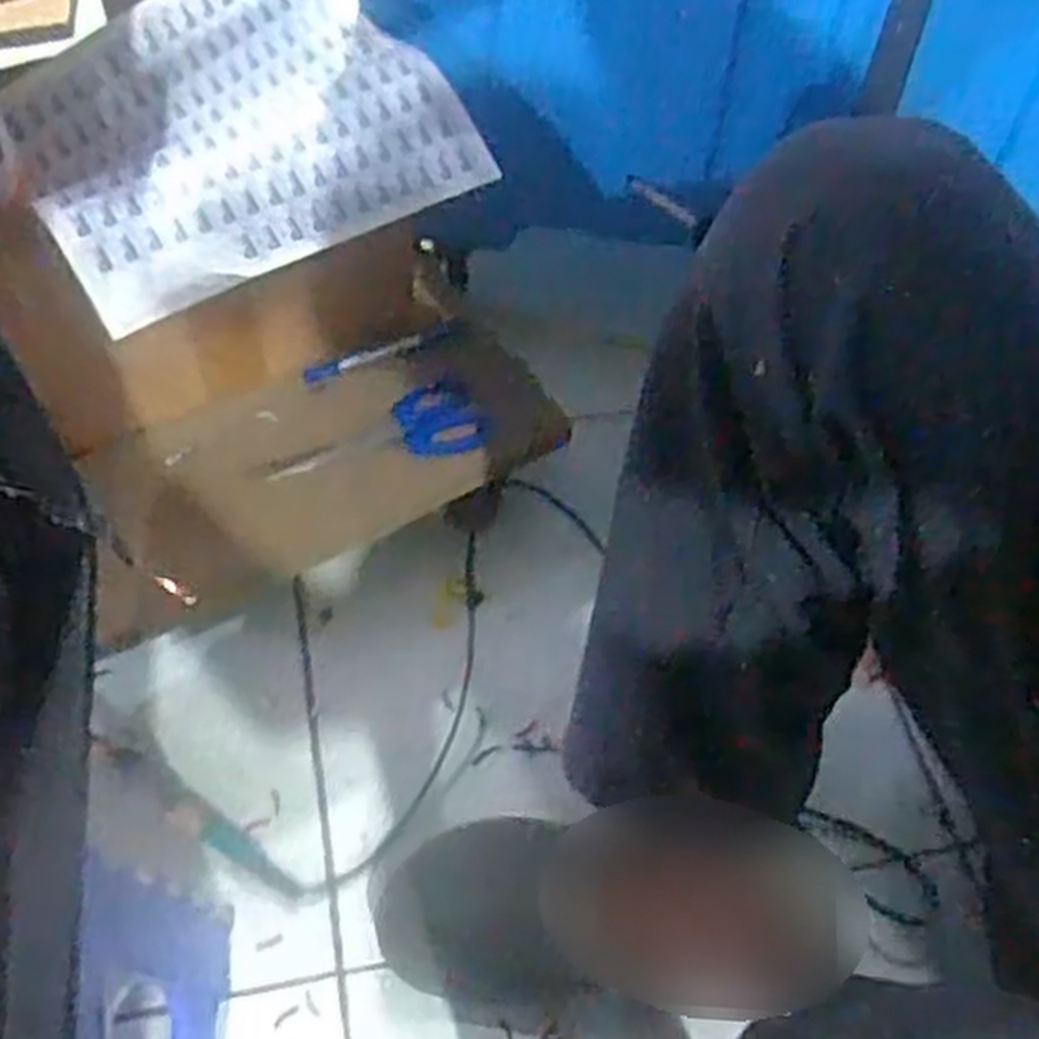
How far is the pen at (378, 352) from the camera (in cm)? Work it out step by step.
Edges: (304, 379), (451, 328)
Physical size parallel to the image plane ≈ 11.9 cm
Apparent size = √((451 − 304)² + (379 − 328)²) = 156 px
Focal length ≈ 1100 px
Depth = focal length × physical size / apparent size = 1100 × 11.9 / 156 = 83.9 cm
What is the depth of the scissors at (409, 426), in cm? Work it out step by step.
Edges: (272, 465), (485, 437)
Physical size parallel to the image plane ≈ 15.9 cm
Apparent size = √((485 − 272)² + (465 − 437)²) = 215 px
Depth = focal length × physical size / apparent size = 1100 × 15.9 / 215 = 81.3 cm
